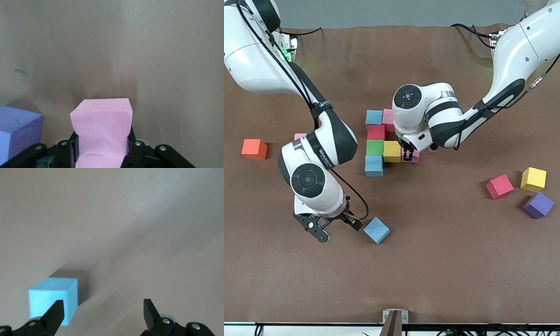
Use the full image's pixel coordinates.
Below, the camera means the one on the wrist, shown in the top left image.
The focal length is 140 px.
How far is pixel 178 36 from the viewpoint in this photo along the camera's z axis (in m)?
0.178

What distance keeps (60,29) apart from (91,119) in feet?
0.430

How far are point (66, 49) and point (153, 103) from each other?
14.2 centimetres

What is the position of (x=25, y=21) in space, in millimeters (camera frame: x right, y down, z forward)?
(-118, -88, 182)

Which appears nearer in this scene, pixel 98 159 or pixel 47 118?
pixel 98 159

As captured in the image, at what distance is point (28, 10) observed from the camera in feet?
0.593

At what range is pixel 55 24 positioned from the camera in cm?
18.2

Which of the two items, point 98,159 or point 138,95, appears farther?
point 138,95

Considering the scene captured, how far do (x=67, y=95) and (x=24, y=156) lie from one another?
0.102 metres

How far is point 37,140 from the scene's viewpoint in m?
0.193

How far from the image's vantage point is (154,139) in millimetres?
195

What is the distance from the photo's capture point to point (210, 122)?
189 millimetres

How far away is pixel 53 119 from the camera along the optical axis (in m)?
0.197

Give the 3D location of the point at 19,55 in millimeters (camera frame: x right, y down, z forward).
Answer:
(-131, -42, 188)

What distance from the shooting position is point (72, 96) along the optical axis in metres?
0.192

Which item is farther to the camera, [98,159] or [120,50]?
[120,50]

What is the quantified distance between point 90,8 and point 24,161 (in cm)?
17.9
